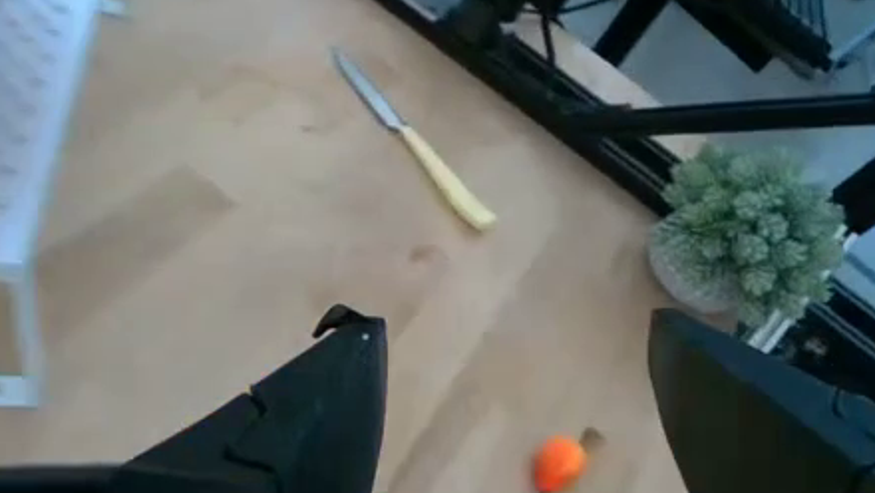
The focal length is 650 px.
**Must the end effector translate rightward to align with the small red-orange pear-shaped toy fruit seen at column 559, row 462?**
Yes

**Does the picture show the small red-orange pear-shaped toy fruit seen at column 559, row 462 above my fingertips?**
No

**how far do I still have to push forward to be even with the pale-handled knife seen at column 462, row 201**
Approx. 38.5 cm

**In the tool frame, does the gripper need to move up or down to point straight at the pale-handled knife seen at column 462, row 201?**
Down

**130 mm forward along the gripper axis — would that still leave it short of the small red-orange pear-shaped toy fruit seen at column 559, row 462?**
Yes

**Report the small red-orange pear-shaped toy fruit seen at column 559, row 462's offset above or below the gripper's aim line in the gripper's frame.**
Down by 22.0 cm

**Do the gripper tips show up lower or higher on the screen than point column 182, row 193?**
Lower

